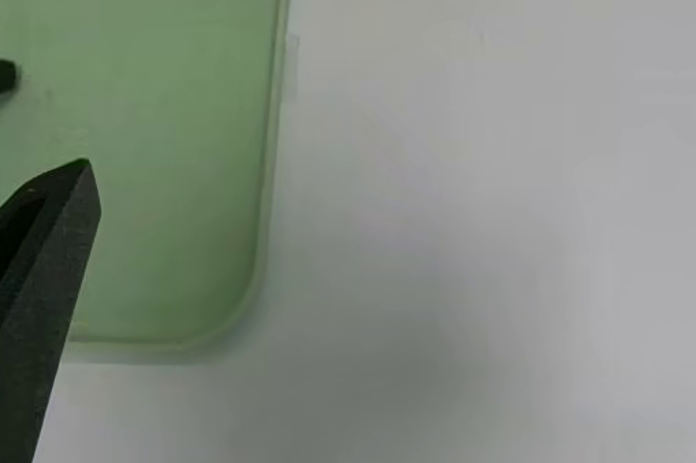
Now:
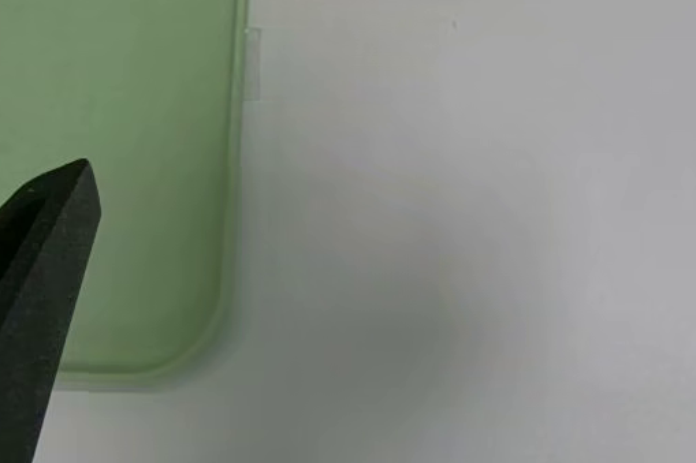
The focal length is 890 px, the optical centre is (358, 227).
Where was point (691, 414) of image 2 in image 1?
[693, 404]
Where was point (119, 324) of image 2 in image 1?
[155, 304]
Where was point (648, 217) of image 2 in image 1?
[657, 219]
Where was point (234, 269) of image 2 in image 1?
[265, 256]
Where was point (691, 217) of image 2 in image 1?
out of view
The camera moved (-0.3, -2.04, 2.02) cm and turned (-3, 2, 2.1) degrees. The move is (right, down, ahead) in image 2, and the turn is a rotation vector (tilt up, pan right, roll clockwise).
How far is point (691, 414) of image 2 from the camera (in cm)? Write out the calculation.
Same point in image 1: (693, 404)
Lens distortion: small
Corrected for the turn = (693, 404) rotated by (3, -2, -2.1) degrees = (661, 343)
Disparity in y = 343 − 414 = -71 px
Pixels from centre = 343 − 227 = 116 px
Depth = (focal length × move down − pixels from centre × move ahead) ÷ disparity = (890 × (-2.04) − 116 × 2.02) ÷ (-71) = (-1815.6 − 234.32) ÷ (-71) = -2049.92 ÷ (-71) = 28.9 cm
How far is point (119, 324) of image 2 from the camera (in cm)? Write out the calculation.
Same point in image 1: (155, 304)
Lens distortion: small
Corrected for the turn = (155, 304) rotated by (3, -2, -2.1) degrees = (125, 266)
Disparity in y = 266 − 324 = -58 px
Pixels from centre = 266 − 227 = 39 px
Depth = (focal length × move down − pixels from centre × move ahead) ÷ disparity = (890 × (-2.04) − 39 × 2.02) ÷ (-58) = (-1815.6 − 78.78) ÷ (-58) = -1894.38 ÷ (-58) = 32.7 cm
